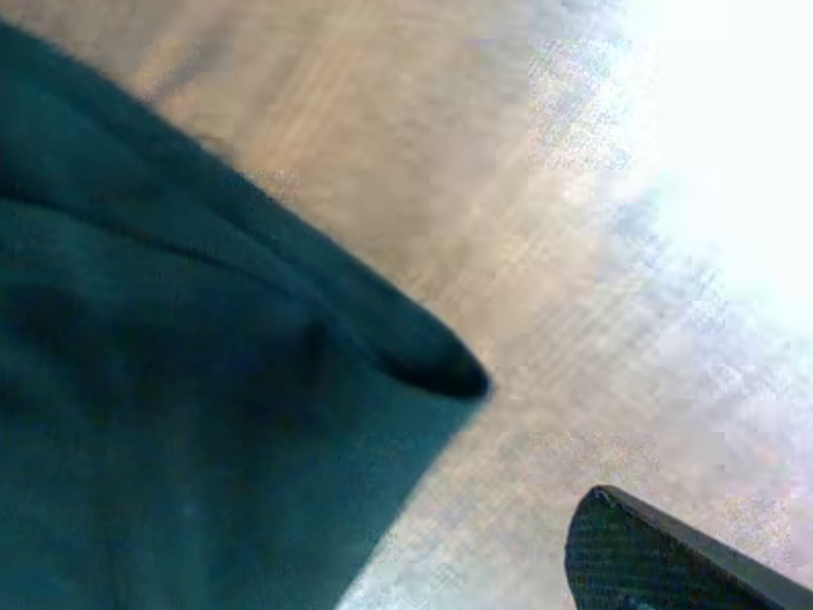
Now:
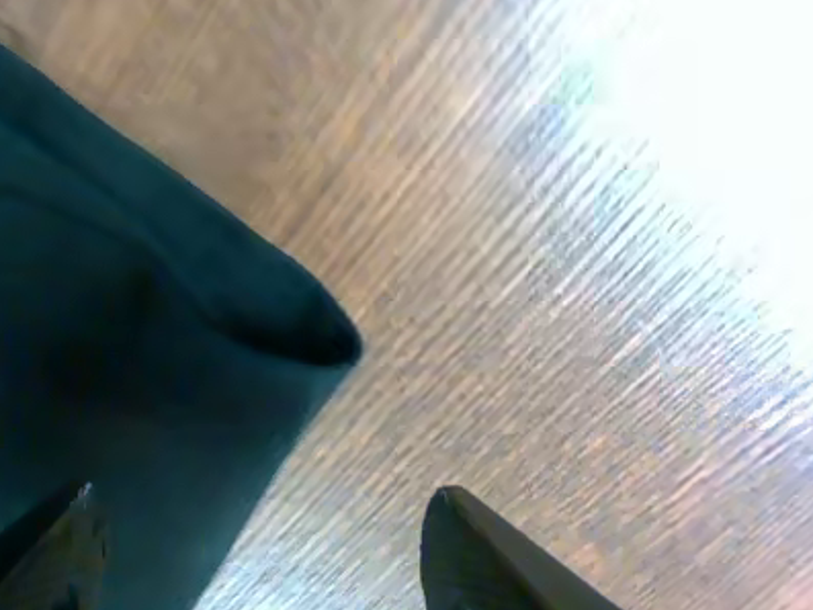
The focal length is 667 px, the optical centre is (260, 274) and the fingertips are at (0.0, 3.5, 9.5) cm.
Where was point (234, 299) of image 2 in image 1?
[387, 343]
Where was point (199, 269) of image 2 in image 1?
[359, 319]
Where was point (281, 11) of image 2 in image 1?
[429, 126]
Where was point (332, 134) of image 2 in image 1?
[468, 217]
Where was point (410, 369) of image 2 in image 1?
[529, 404]
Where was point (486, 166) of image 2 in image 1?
[596, 243]
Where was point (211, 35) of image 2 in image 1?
[374, 144]
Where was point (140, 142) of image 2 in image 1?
[314, 223]
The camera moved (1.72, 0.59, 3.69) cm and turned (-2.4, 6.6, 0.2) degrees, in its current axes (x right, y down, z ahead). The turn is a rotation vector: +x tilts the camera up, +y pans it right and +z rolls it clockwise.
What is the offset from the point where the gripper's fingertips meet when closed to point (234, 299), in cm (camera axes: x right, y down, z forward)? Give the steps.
Same point in image 1: (387, 343)
Lens distortion: small
With the camera's turn undone = (387, 343) rotated by (2.4, -6.6, -0.2) degrees = (309, 314)
Disparity in x = 309 - 234 = 75 px
Pixels from centre = 309 - 260 = 49 px
Depth = (focal length * move right - pixels from centre * move ahead) / disparity = (667 * 1.72 - 49 * 3.69) / 75 = (1147.24 - 180.81) / 75 = 966.43 / 75 = 12.9 cm
Right of the camera = (x - centre x) * depth / focal length = (234 - 260) * 12.9 / 667 = -0.5 cm
Down from the camera = (y - centre y) * depth / focal length = (299 - 274) * 12.9 / 667 = 0.5 cm
From the fingertips = (right, down, depth) - fingertips = (-0.5, 0.5, 12.9) - (0.0, 3.5, 9.5) = (-0.5, -3.0, 3.4) cm
Between the fingers? no
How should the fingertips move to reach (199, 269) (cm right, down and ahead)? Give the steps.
Same point in image 1: (359, 319)
Lens distortion: small
With the camera's turn undone = (359, 319) rotated by (2.4, -6.6, -0.2) degrees = (281, 290)
Disparity in x = 281 - 199 = 82 px
Pixels from centre = 281 - 260 = 21 px
Depth = (focal length * move right - pixels from centre * move ahead) / disparity = (667 * 1.72 - 21 * 3.69) / 82 = (1147.24 - 77.49) / 82 = 1069.75 / 82 = 13.0 cm
Right of the camera = (x - centre x) * depth / focal length = (199 - 260) * 13.0 / 667 = -1.2 cm
Down from the camera = (y - centre y) * depth / focal length = (269 - 274) * 13.0 / 667 = -0.1 cm
From the fingertips = (right, down, depth) - fingertips = (-1.2, -0.1, 13.0) - (0.0, 3.5, 9.5) = (-1.2, -3.6, 3.5) cm
Between the fingers? no
